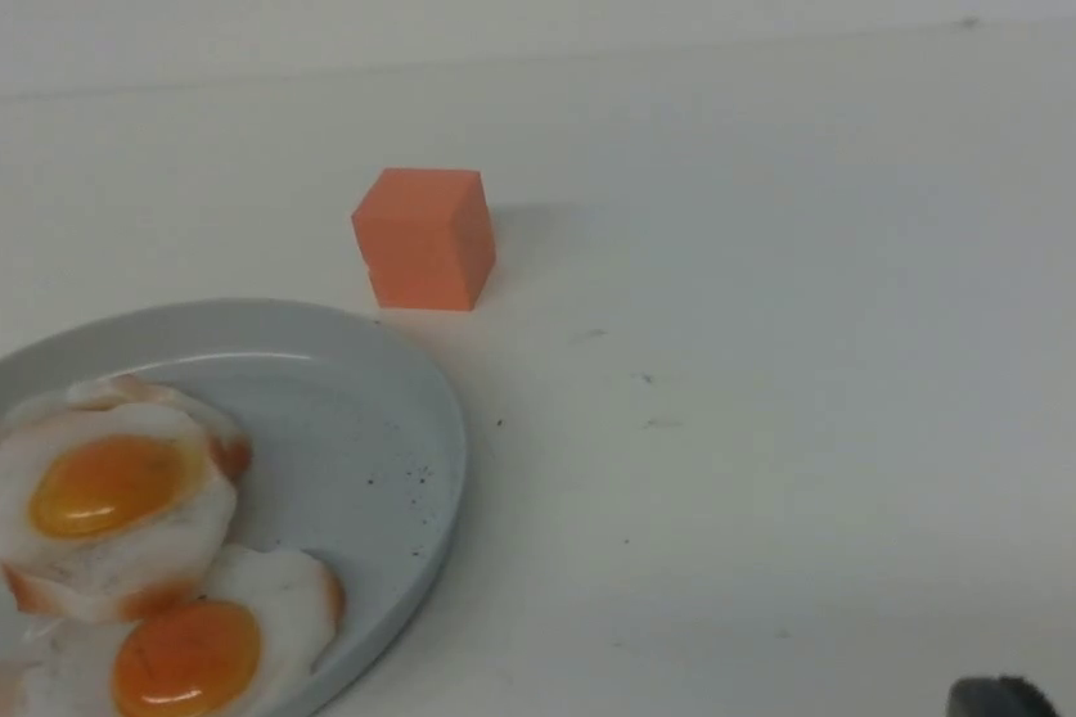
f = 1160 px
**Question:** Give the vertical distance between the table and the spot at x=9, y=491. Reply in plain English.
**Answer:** It's 1.9 cm up.

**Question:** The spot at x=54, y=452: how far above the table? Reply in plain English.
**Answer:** It's 2.2 cm up.

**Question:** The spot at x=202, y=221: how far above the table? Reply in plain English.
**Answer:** It's 0.0 cm up.

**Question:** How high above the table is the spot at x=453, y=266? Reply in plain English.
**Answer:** Its height is 1.8 cm.

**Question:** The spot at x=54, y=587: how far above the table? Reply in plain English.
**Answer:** Its height is 1.9 cm.

